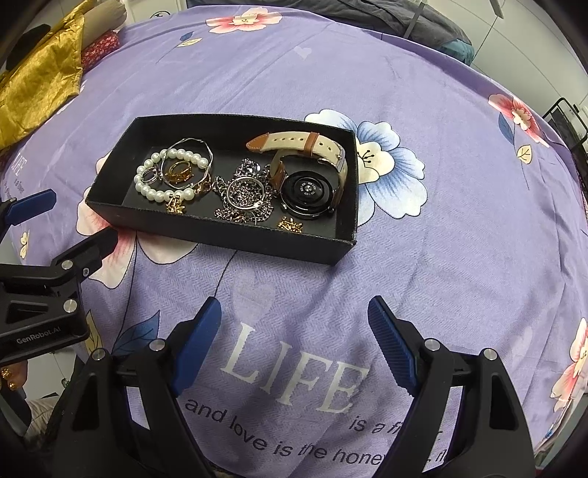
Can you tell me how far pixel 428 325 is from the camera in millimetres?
137

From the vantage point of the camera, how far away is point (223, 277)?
153 millimetres

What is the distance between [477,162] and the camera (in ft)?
0.640

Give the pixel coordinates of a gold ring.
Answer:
[178,171]

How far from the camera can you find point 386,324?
0.303 feet

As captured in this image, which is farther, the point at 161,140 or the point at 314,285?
the point at 161,140

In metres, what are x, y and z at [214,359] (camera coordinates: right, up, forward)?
(-0.054, -0.083, 0.133)

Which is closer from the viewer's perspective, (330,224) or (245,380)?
(245,380)

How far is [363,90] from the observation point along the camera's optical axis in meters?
0.233

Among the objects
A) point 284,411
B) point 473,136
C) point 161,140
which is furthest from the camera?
point 473,136

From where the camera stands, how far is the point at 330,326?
13.9 centimetres

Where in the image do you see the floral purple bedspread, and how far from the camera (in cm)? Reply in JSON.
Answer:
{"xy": [440, 257], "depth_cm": 15.7}

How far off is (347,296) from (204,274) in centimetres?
10.2

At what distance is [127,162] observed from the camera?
0.158 m

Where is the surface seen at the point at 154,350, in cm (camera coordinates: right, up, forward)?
(-5.4, -4.3, 6.7)

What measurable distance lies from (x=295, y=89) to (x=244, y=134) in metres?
0.120

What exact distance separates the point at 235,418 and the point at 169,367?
97mm

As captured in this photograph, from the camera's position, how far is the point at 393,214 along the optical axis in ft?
0.559

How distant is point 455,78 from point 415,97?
0.185m
